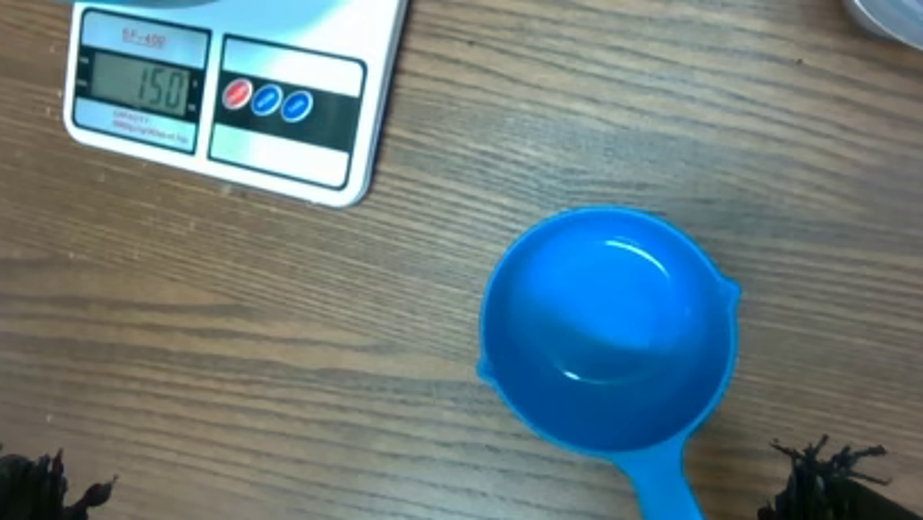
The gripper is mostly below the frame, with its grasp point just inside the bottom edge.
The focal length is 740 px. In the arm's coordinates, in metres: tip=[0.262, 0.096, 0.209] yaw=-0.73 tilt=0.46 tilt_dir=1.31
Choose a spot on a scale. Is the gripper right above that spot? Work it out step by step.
Scale: pixel (232, 87)
Spot straight below the gripper: (535, 310)
Offset right in the picture ≈ -0.134 m
Offset up in the picture ≈ 0.091 m
Picture right, in the arm's axes = (cos(yaw), sin(yaw)) = (cos(-0.73), sin(-0.73)) = (0.745, -0.667)
Picture up, in the arm's axes = (-sin(yaw), cos(yaw)) = (0.667, 0.745)
Move = offset right * picture right + offset up * picture up = -0.134 * (0.745, -0.667) + 0.091 * (0.667, 0.745) = (-0.039, 0.157) m
Goal = tip + move = (0.262, 0.096) + (-0.039, 0.157) = (0.223, 0.253) m
Length of the move = sqrt((-0.039)^2 + 0.157^2) = 0.162 m
Lined up (within 0.02 m)? 0.162 >= 0.02, so no
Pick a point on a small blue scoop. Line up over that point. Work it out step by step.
Small blue scoop: pixel (608, 312)
Spot straight below the gripper: (535, 310)
Offset right in the picture ≈ 0.027 m
Offset up in the picture ≈ -0.001 m
Picture right, in the arm's axes = (cos(yaw), sin(yaw)) = (cos(-0.73), sin(-0.73)) = (0.745, -0.667)
Picture up, in the arm's axes = (-sin(yaw), cos(yaw)) = (0.667, 0.745)
Move = offset right * picture right + offset up * picture up = 0.027 * (0.745, -0.667) + (-0.001) * (0.667, 0.745) = (0.019, -0.019) m
Goal = tip + move = (0.262, 0.096) + (0.019, -0.019) = (0.281, 0.077) m
Length of the move = sqrt(0.019^2 + (-0.019)^2) = 0.027 m
Lined up before the move (within 0.02 m)? 0.027 >= 0.02, so no
